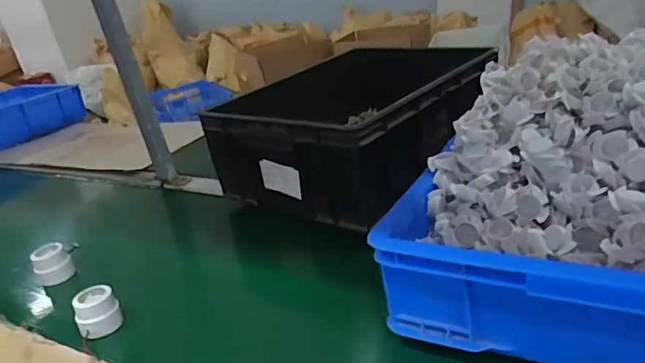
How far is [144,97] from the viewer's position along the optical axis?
38.74 inches

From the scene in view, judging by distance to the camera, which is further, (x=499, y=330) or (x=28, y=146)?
(x=28, y=146)

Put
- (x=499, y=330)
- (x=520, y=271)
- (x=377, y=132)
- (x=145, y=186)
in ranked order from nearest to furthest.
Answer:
(x=520, y=271)
(x=499, y=330)
(x=377, y=132)
(x=145, y=186)

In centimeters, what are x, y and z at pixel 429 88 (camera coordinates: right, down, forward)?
(16.5, -14.4, 77.8)

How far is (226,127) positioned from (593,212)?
1.787 ft

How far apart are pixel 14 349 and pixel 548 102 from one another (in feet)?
2.38

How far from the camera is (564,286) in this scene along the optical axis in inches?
15.99

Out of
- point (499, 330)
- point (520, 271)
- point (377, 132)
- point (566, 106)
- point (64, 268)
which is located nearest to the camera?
point (520, 271)

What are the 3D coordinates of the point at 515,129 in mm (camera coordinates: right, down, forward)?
(230, -63, 605)

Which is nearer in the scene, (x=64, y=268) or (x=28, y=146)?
(x=64, y=268)

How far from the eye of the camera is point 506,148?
600mm

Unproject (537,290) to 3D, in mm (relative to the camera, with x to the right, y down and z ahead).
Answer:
(178, 90, 419)

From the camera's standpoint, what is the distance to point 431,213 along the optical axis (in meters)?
0.58

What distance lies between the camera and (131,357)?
113.3 cm

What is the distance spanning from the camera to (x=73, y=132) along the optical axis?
5.232ft

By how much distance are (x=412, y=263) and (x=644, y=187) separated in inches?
10.02

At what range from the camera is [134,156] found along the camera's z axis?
131.5 cm

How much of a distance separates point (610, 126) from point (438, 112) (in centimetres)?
29.4

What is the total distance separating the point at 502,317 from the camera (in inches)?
18.83

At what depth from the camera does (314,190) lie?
76.3cm

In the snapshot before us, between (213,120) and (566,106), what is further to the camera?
(213,120)

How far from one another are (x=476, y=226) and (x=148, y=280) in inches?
32.81

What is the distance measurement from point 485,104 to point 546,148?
0.359 feet
